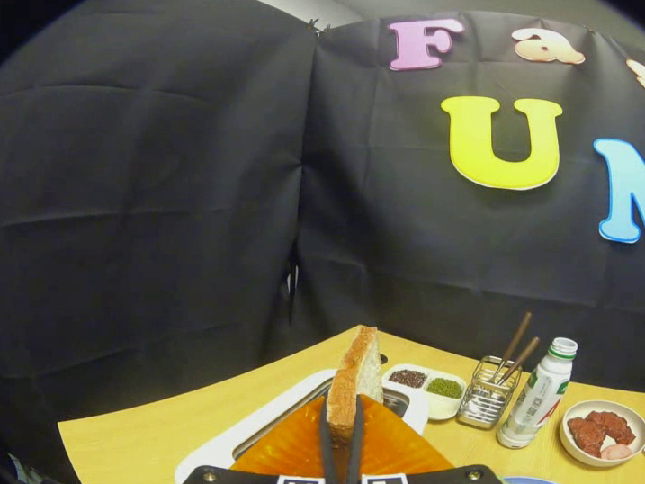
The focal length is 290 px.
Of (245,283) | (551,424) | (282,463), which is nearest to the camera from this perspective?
(282,463)

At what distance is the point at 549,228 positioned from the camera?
1.767 feet

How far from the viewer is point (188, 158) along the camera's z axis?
76.0 centimetres

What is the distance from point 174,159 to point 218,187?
17.1 cm

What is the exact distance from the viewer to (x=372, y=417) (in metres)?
0.101

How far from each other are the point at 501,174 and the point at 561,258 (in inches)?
10.95

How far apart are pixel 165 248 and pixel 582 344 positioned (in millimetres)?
1104

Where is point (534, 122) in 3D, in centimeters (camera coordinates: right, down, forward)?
(53.3, -38.8, 55.8)

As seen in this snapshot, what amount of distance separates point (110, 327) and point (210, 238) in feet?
1.373

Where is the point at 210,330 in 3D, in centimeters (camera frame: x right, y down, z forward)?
(-35.6, 30.4, 83.3)

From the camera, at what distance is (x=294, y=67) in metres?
0.989

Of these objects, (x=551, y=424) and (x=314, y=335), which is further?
(x=314, y=335)

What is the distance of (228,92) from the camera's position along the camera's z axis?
81.6cm

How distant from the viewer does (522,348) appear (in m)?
0.546

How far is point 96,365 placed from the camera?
552mm

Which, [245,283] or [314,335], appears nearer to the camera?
[245,283]

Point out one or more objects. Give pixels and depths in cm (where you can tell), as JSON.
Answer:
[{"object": "white tray", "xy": [224, 455], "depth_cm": 13.0}, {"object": "light wooden table", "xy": [134, 451], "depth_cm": 22.8}, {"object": "glass holder", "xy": [487, 394]}, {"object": "white bottle", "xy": [536, 397], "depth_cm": 24.5}]

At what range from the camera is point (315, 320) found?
1.015 meters
